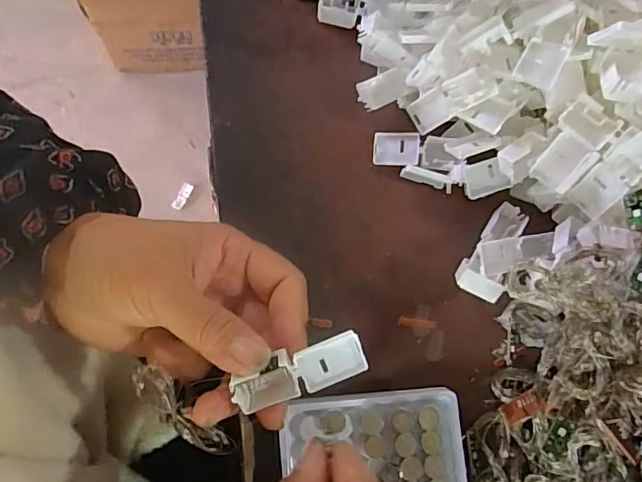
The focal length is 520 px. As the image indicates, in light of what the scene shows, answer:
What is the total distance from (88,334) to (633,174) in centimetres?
27.3

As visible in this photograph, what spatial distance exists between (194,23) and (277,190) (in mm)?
756

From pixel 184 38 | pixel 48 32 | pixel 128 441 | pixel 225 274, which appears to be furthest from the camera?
pixel 48 32

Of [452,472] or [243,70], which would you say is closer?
[452,472]

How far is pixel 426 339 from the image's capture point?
0.297 meters

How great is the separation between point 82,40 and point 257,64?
974 mm

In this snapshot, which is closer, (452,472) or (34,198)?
(34,198)

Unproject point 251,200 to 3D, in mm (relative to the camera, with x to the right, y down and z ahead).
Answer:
(-42, -24, 313)

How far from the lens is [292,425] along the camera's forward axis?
0.881ft

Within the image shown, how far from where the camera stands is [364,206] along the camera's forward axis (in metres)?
0.314

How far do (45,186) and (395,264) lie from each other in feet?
0.612

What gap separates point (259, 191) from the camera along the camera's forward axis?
0.315m

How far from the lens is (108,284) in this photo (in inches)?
8.78

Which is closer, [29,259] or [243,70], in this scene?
[29,259]

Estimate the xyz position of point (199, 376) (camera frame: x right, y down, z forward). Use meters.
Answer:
(-0.057, 0.063, 0.241)

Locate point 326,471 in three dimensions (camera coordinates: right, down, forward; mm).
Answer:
(2, 97, 218)

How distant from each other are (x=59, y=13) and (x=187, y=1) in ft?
1.372

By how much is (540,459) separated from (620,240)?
0.395 feet

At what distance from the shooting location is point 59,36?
1.126 m

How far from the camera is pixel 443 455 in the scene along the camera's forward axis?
0.266 meters

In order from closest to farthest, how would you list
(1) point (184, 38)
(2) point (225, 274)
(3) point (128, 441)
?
(2) point (225, 274) → (3) point (128, 441) → (1) point (184, 38)

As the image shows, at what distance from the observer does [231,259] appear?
246 mm

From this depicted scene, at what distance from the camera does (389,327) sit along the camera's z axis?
0.979 ft
